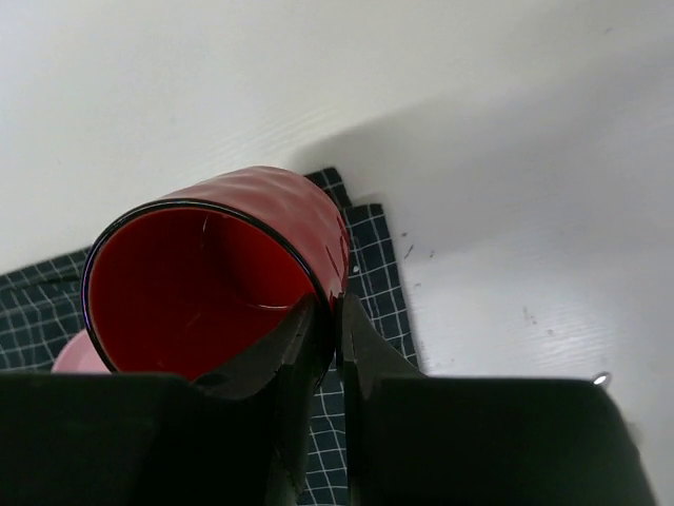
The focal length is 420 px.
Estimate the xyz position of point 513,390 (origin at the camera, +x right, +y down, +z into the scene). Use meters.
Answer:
(0.013, 0.011, 0.033)

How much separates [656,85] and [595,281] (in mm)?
114

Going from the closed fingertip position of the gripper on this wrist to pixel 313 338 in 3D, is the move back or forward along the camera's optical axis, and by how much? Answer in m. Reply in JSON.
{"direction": "back", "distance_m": 0.024}

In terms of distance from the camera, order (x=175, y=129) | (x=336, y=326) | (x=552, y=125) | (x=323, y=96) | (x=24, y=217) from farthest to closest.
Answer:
(x=24, y=217), (x=175, y=129), (x=323, y=96), (x=552, y=125), (x=336, y=326)

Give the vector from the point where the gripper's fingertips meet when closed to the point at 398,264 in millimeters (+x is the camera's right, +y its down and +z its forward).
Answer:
(40, -10, 124)

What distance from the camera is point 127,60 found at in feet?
0.91

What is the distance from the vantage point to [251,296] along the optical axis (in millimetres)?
200

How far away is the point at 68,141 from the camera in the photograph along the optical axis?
299 millimetres

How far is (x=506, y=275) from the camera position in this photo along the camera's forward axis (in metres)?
0.26

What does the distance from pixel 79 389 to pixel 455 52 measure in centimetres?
25.5

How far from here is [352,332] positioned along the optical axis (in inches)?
4.13

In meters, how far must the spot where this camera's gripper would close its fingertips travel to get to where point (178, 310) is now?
0.07

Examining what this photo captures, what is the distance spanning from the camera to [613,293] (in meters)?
0.25

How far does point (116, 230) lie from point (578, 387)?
0.450 feet

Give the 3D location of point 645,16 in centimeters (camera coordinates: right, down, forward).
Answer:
(15.8, -12.4, 21.7)

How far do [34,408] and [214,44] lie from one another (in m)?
0.28

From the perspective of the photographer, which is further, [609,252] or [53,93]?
[53,93]

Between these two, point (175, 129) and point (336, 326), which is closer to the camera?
point (336, 326)

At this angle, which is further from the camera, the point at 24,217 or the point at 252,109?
the point at 24,217

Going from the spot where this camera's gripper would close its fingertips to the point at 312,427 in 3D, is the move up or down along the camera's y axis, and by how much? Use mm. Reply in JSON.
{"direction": "down", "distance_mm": 113}

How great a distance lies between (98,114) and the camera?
28.9 centimetres

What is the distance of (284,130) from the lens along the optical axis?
0.874 feet

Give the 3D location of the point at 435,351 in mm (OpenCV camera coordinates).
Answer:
(61, 69, 281)

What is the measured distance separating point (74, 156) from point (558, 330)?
14.11 inches

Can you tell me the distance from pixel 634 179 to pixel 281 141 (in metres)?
0.21

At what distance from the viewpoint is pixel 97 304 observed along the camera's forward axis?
14.0 centimetres

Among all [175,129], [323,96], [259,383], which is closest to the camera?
[259,383]
